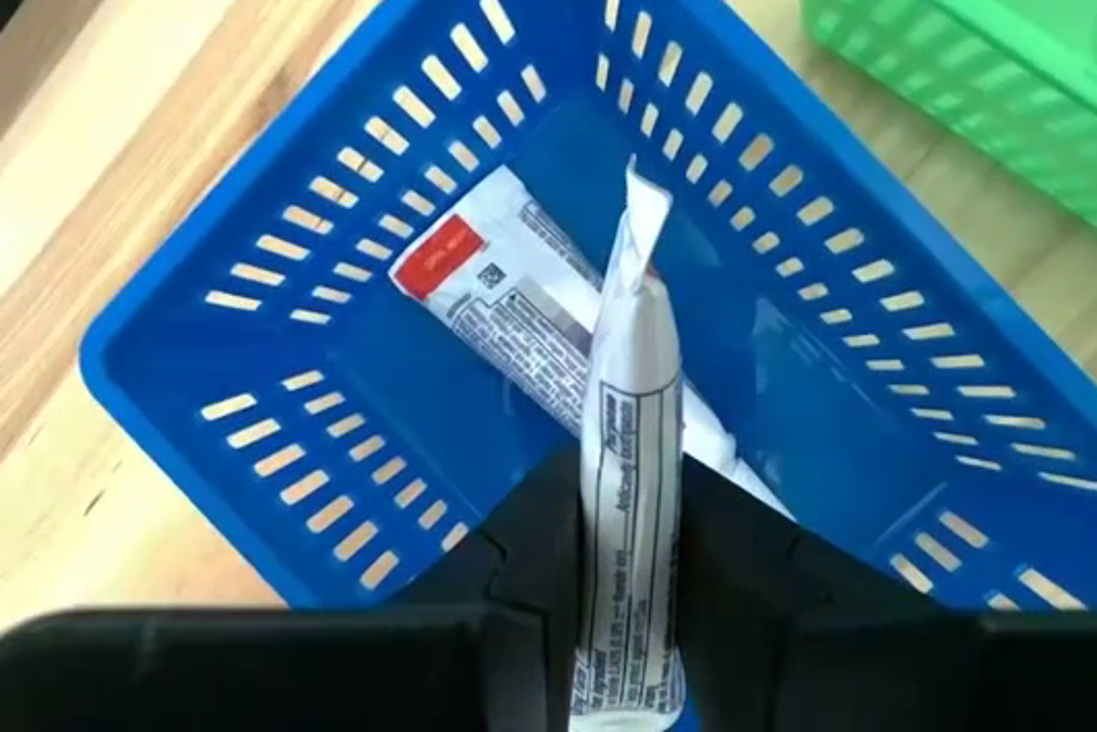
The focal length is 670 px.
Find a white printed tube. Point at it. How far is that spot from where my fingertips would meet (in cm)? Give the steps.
Where the fingertips would meet: pixel (621, 483), depth ≈ 11.0 cm
White printed tube: pixel (629, 691), depth ≈ 8.5 cm
Ahead = object depth - fingertip depth = 8.5 - 11.0 = -2.5 cm
Right of the fingertips ≈ -0.1 cm
Down from the fingertips ≈ 2.3 cm
Total distance = √(ahead² + right² + down²) = √((-2.5)² + (-0.1)² + 2.3²) = 3.4 cm
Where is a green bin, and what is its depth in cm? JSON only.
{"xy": [1060, 71], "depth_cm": 9.2}
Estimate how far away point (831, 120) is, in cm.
9.4
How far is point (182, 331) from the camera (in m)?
0.117
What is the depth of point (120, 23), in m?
0.162
